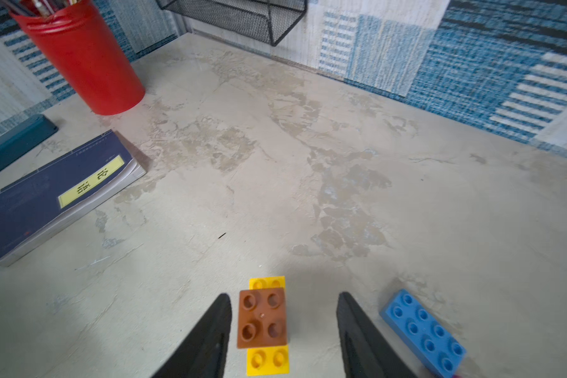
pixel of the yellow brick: (267,362)
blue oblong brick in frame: true
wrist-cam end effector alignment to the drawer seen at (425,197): drawer not visible
